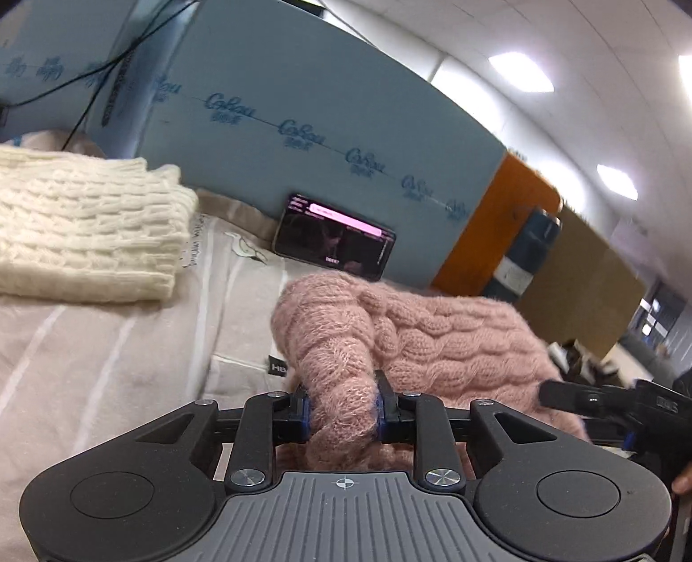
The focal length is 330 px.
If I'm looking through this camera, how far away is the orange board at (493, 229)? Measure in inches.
21.5
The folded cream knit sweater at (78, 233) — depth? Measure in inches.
6.4
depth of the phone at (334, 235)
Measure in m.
0.406
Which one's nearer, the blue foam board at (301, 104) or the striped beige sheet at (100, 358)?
striped beige sheet
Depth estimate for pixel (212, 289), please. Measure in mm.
230
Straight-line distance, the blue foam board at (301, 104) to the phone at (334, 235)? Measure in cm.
16.4
